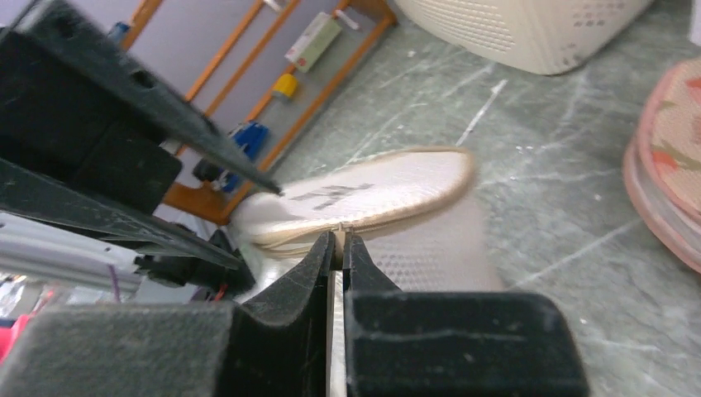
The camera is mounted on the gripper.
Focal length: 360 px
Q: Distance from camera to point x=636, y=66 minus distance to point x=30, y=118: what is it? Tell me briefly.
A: The distance from the camera to point x=636, y=66 exceeds that to point x=30, y=118 by 18.6 centimeters.
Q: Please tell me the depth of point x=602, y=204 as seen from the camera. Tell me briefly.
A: Measured from the camera, point x=602, y=204 is 31.1 centimeters away.
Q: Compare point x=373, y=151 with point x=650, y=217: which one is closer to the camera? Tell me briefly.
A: Comparing point x=373, y=151 and point x=650, y=217, the smaller distance from the camera belongs to point x=650, y=217.
